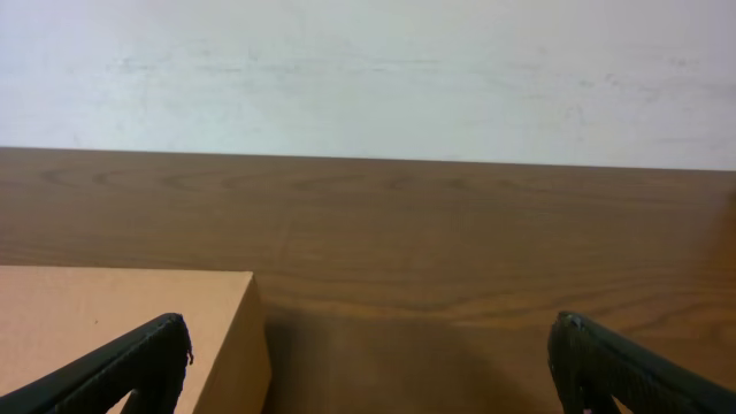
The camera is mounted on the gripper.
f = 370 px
Between the pale wall at column 368, row 69 and the container at column 115, row 316, the one that lies farther from the camera is the pale wall.
In terms of distance to the camera, between the spot at pixel column 29, row 125 and the spot at pixel column 167, row 361 the larger belongs to the spot at pixel column 29, row 125.
The distance between the camera and the spot at pixel column 368, row 375 comes out to 28 cm.
Of the two, the spot at pixel column 735, row 298 and the spot at pixel column 622, row 186, the farther is the spot at pixel column 622, row 186.
The distance from the camera to the spot at pixel column 630, row 336 is 30 cm.
The spot at pixel column 127, row 158 appears at a camera distance of 61 cm.
The 3D distance between the container at column 115, row 316 and the pale wall at column 368, row 69 comes to 46 cm.
The actual distance between the spot at pixel column 735, row 298 and the spot at pixel column 368, row 375 is close to 35 cm.
